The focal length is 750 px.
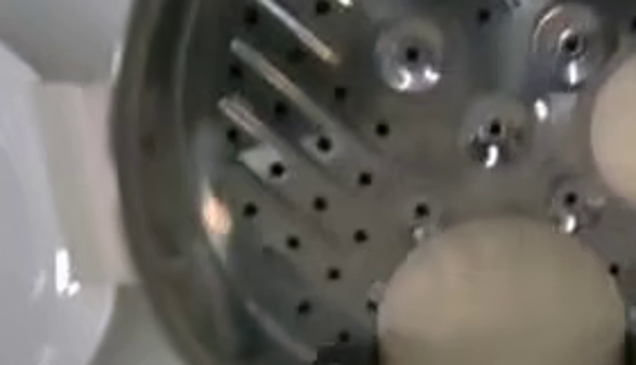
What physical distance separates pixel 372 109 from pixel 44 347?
310 mm

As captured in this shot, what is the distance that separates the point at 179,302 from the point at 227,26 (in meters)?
0.118

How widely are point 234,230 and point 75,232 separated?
0.070 m

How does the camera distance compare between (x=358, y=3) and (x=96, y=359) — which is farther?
(x=96, y=359)

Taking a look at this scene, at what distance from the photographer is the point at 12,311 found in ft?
1.762

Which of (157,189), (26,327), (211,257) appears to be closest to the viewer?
(157,189)

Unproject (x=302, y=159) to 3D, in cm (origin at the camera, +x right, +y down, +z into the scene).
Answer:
(-0.5, -1.0, 35.4)

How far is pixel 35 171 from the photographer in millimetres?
503

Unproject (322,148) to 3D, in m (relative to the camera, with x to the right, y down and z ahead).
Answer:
(0.004, -0.016, 0.354)

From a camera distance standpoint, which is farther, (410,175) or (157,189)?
(410,175)

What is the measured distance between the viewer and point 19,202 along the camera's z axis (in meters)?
0.515

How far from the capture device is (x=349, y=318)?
37.5cm

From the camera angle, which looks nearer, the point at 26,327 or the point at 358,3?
the point at 358,3

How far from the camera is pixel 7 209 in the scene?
20.38 inches

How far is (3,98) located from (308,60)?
0.229 m

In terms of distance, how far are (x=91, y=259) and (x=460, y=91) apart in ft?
0.556

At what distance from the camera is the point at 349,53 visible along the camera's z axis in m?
0.338

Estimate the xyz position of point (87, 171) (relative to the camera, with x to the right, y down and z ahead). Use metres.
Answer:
(-0.085, -0.004, 0.310)

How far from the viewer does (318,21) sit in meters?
0.334

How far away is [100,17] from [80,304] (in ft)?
0.597

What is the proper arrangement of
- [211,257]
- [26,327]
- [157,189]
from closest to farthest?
[157,189] → [211,257] → [26,327]

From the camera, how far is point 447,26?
33.0 cm

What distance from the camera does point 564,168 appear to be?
343 mm
